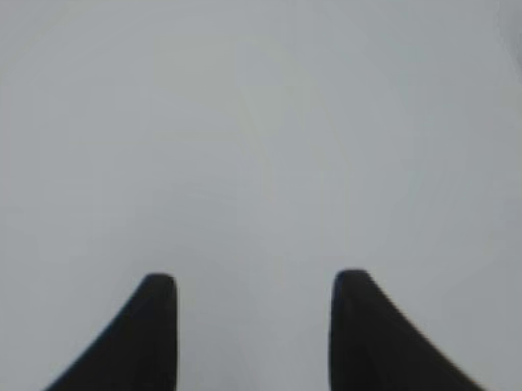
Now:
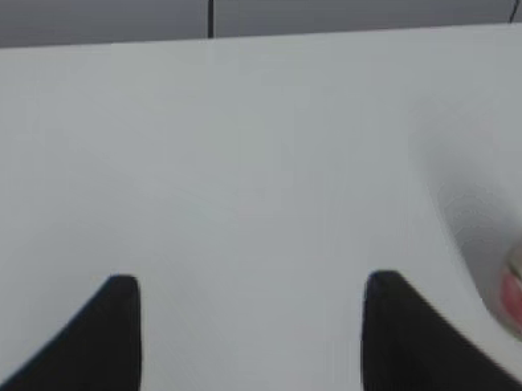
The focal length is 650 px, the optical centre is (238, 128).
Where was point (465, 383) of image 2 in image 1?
on the gripper
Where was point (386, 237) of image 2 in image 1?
[467, 92]
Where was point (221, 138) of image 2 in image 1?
[309, 17]
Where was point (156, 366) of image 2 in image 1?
[255, 191]
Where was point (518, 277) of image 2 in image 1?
out of view
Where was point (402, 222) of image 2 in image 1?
[483, 79]
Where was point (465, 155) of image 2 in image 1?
out of view
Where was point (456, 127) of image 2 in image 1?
out of view
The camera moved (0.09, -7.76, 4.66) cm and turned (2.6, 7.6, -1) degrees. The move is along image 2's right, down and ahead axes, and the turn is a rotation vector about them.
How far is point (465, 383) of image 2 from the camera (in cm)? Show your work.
Match in image 1: it moves with the camera, so can't triangulate
Depth ≈ 8.2 cm
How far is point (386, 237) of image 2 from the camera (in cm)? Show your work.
Match in image 1: (467, 92)
Lens distortion: small
With the camera's turn undone = (467, 92) rotated by (-2.6, -7.6, 1) degrees = (374, 125)
Shift in y = 125 - 237 = -112 px
Pixels from centre = 125 - 128 = -3 px
Depth = (focal length × move down - pixels from centre × move ahead) / shift = (650 × (-7.76) - (-3) × 4.66) / (-112) = (-5044 - (-13.98)) / (-112) = -5030.02 / (-112) = 44.9 cm
